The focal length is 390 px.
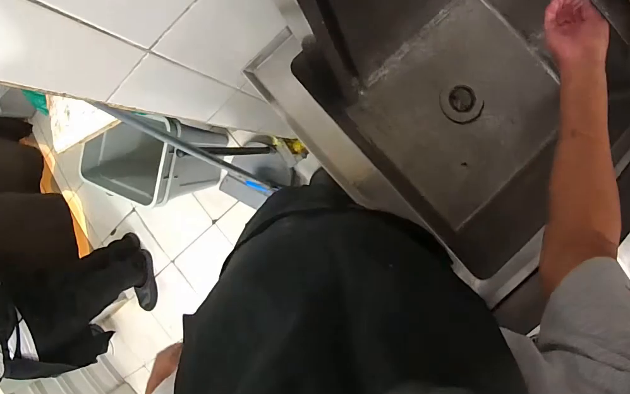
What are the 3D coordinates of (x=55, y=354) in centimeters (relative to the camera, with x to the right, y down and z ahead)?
(-76.8, 52.3, 91.3)

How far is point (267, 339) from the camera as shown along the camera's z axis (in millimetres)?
245

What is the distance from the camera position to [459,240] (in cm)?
97.2

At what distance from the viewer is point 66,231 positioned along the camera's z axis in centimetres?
154.2

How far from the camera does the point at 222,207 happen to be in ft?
4.994

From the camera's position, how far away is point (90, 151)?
1.112 metres

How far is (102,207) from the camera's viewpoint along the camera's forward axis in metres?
1.617

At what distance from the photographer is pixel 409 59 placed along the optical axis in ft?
2.972

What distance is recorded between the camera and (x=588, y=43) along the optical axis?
405 mm

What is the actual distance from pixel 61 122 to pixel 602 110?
34.62 inches

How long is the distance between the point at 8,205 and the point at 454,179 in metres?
1.825

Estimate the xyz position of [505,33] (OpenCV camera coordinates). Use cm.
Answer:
(49.1, -39.8, 84.2)

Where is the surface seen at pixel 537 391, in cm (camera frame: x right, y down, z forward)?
(13.6, 13.3, 19.6)

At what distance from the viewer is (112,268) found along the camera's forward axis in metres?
1.468

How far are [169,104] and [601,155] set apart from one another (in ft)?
2.220
